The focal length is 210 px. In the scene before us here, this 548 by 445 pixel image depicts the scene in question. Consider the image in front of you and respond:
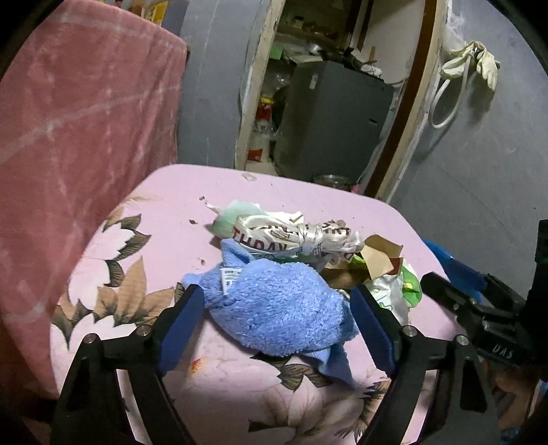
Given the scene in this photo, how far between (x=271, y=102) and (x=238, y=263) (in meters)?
1.67

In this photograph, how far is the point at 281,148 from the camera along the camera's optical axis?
1.41 meters

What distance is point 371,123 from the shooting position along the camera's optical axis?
3.383 feet

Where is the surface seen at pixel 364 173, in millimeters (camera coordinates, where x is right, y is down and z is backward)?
(558, -356, -1185)

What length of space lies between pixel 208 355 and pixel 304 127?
3.767 feet

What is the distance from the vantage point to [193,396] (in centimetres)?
8.4

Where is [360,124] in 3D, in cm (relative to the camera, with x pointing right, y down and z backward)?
(49.6, -61.5, -102.9)

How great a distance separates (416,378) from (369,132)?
1318 millimetres

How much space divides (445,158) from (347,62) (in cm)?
75.3

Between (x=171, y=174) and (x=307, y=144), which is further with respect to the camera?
(x=307, y=144)

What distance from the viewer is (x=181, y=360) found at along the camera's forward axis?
10.1 centimetres

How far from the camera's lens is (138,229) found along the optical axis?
0.573ft

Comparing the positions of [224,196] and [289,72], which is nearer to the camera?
[224,196]

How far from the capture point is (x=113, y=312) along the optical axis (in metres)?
0.11

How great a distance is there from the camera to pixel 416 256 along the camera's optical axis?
25.2 cm

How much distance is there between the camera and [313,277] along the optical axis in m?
0.12

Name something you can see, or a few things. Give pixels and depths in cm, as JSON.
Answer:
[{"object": "green-and-white wrapper", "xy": [401, 291], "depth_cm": 15.7}, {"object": "fluffy blue cloth", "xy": [277, 305], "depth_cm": 10.1}, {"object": "pink floral table", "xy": [164, 205], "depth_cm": 21.3}, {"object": "knotted white printed wrapper", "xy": [295, 236], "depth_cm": 13.8}]

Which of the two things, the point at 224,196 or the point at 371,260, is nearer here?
the point at 371,260
